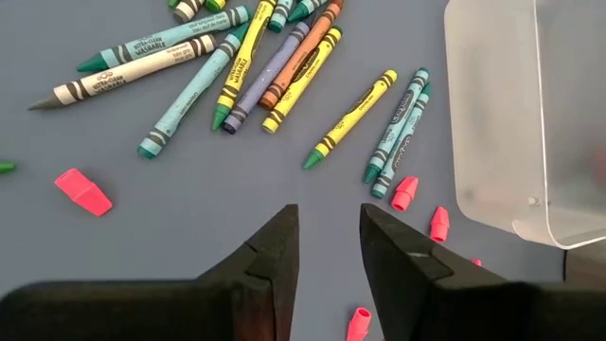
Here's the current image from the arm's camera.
For someone facing the lens head-on, which arm, right or left, would have to reach across their body to touch the teal crayon near <161, 134>?
Options: right | left

left

In the camera image, which one lacks the other on its left side: the blue crayon near <418, 84> or the teal crayon near <161, 134>?
Options: the teal crayon | the blue crayon

the teal crayon

